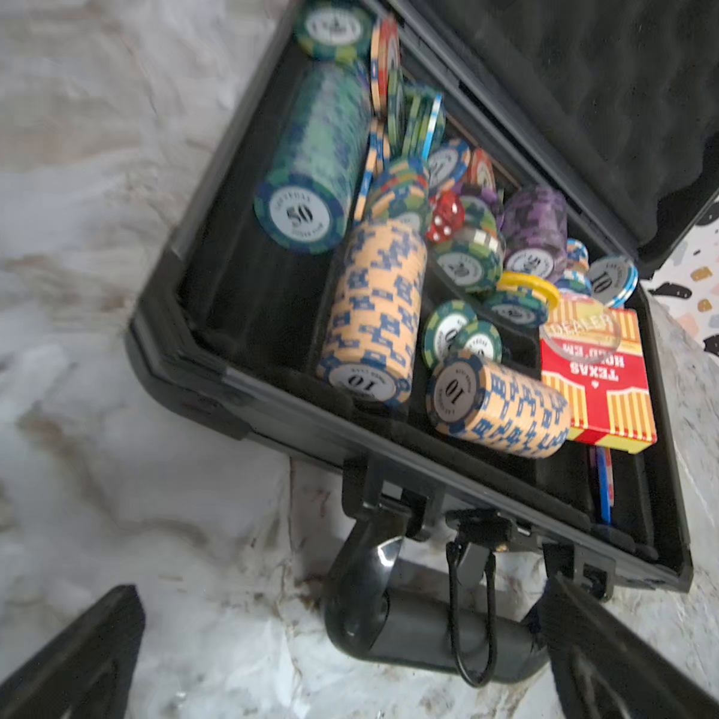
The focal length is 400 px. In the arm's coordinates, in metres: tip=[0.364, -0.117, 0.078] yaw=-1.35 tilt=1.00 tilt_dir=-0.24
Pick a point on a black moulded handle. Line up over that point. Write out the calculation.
Black moulded handle: pixel (396, 628)
Spot straight below the gripper: (241, 584)
Offset right in the image ≈ 0.049 m
Offset up in the image ≈ -0.013 m
Image right, in the arm's axes = (cos(yaw), sin(yaw)) = (cos(-1.35), sin(-1.35)) = (0.219, -0.976)
Image up, in the arm's axes = (-sin(yaw), cos(yaw)) = (0.976, 0.219)
Move = offset right × image right + offset up × image up = 0.049 × (0.219, -0.976) + (-0.013) × (0.976, 0.219) = (-0.002, -0.051) m
Goal = tip + move = (0.364, -0.117) + (-0.002, -0.051) = (0.362, -0.168) m
Distance to move = √((-0.002)² + (-0.051)²) = 0.051 m
Already lined up (within 0.02 m)? 0.051 ≥ 0.02, so no
